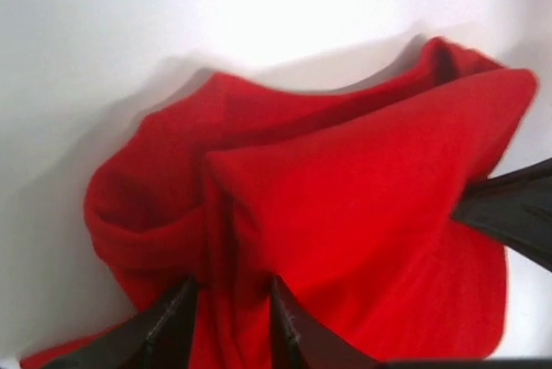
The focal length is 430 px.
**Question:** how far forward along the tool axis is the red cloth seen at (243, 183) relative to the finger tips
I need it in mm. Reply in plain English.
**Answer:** The remaining forward travel before the fingers are even with the red cloth is 20 mm.

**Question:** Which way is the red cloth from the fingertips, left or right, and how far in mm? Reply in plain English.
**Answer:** The arm's lateral step to align the jaws with the red cloth is 5 mm right.

